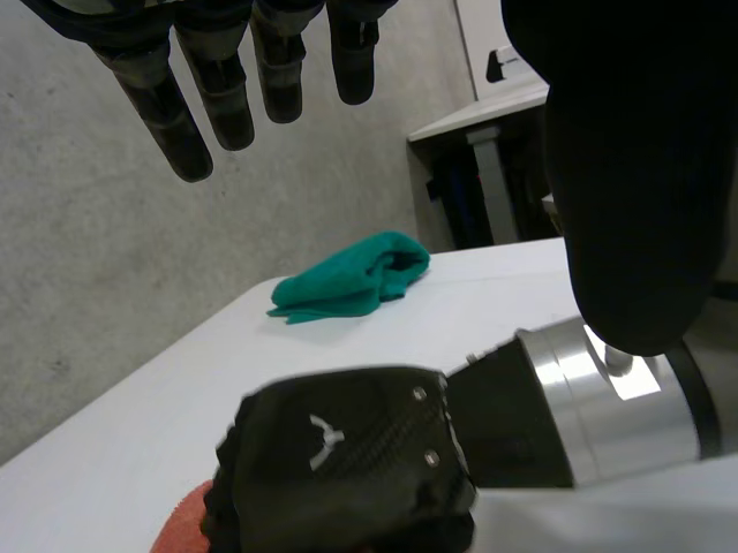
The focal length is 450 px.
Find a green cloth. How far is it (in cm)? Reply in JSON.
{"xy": [373, 271], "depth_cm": 63.8}
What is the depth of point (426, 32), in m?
2.00
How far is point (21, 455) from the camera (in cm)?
59.8
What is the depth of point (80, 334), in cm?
68.3
